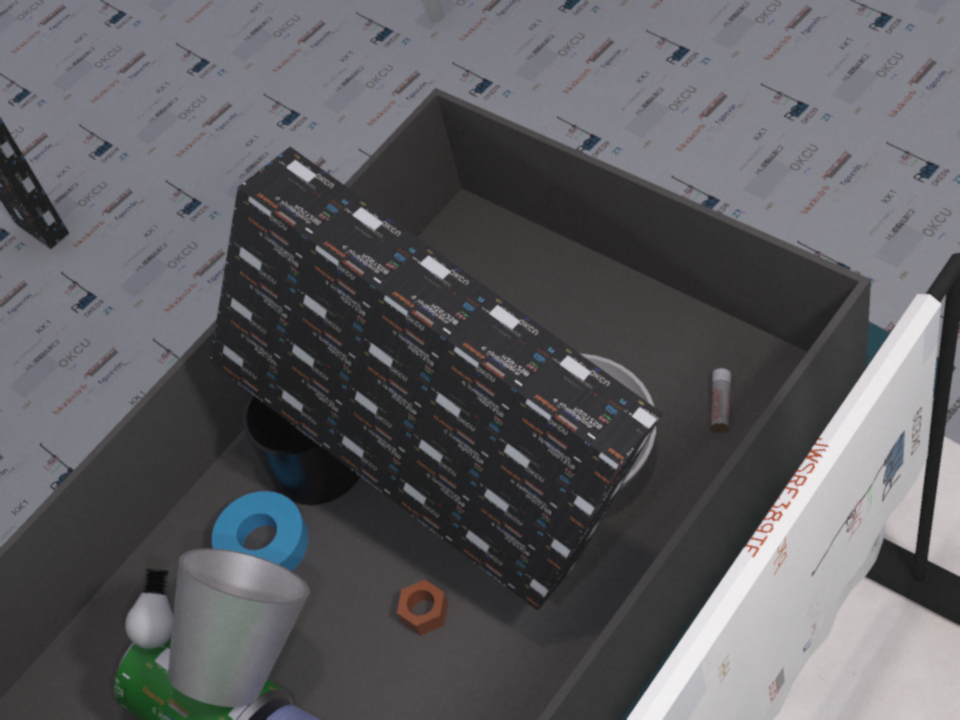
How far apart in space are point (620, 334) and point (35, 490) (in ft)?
4.301

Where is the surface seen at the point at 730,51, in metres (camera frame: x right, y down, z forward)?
(0.411, -0.507, 2.583)

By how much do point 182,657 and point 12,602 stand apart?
188 mm

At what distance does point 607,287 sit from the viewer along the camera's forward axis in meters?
1.296

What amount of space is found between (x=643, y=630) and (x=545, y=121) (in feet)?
5.331

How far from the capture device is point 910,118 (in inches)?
95.92

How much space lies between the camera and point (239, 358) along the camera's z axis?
110.1 centimetres

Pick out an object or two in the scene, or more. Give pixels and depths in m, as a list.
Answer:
- battery (720, 400): 1.198 m

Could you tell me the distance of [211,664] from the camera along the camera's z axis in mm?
1008

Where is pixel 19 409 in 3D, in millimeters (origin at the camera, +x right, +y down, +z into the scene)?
(-703, 76, 2402)

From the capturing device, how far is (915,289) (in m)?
2.252

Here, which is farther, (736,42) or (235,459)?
(736,42)

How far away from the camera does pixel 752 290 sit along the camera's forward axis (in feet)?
3.974

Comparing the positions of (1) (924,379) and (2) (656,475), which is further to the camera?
(2) (656,475)

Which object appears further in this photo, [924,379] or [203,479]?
[203,479]

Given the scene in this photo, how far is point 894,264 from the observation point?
89.89 inches

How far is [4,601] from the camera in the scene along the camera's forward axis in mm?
1126

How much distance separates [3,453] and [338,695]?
1.380m
